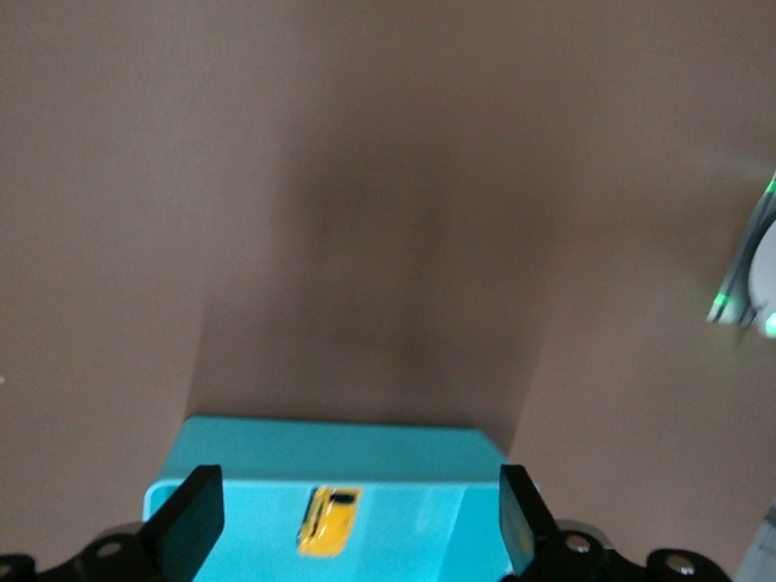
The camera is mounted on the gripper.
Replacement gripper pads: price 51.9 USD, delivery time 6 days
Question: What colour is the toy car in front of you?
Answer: The toy car is yellow.

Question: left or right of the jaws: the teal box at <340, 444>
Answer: Left

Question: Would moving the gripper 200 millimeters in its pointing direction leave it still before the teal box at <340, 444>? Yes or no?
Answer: Yes

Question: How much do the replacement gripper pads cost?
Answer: 51.9 USD

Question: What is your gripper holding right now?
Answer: Nothing; it looks empty.

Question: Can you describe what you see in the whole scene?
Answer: A blue bin with a small toy car in it sits at the bottom of the view, between two black gripper fingers. Behind it is a plain brownish surface with a soft shadow across it. At the right edge there is a partly visible white and dark object with green glowing spots.

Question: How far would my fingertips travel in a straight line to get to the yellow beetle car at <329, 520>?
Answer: 339 millimeters

